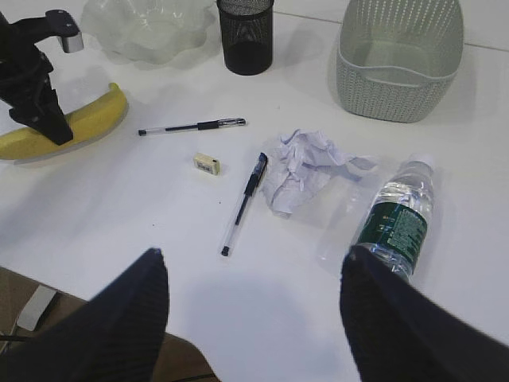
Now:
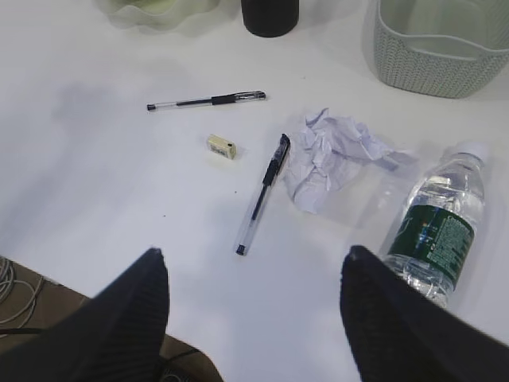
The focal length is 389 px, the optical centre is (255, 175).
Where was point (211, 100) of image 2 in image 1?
[197, 126]
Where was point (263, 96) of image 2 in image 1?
[243, 122]
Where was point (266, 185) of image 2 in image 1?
[247, 195]
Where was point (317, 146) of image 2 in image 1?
[291, 155]
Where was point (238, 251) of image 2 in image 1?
[222, 252]
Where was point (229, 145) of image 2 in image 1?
[214, 161]
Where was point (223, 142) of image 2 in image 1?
[208, 159]
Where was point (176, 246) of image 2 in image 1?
[165, 250]
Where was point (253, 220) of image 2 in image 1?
[236, 225]
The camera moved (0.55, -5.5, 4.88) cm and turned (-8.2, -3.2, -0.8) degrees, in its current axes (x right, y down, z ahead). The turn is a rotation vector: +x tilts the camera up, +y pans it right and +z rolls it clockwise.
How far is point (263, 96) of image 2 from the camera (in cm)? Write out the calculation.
Same point in image 1: (243, 122)
Lens distortion: small
Corrected for the turn = (243, 122) rotated by (8.2, 3.2, 0.8) degrees = (266, 64)
Parallax in y = 64 - 96 = -32 px
Pixels from centre = 64 - 175 = -111 px
Depth = (focal length × move down - pixels from centre × move ahead) / parallax = (389 × (-5.5) - (-111) × 4.88) / (-32) = (-2139.5 - (-541.68)) / (-32) = -1597.82 / (-32) = 49.9 cm
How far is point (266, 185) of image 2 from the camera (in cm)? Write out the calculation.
Same point in image 1: (247, 195)
Lens distortion: small
Corrected for the turn = (247, 195) rotated by (8.2, 3.2, 0.8) degrees = (269, 139)
Parallax in y = 139 - 185 = -46 px
Pixels from centre = 139 - 175 = -36 px
Depth = (focal length × move down - pixels from centre × move ahead) / parallax = (389 × (-5.5) - (-36) × 4.88) / (-46) = (-2139.5 - (-175.68)) / (-46) = -1963.82 / (-46) = 42.7 cm
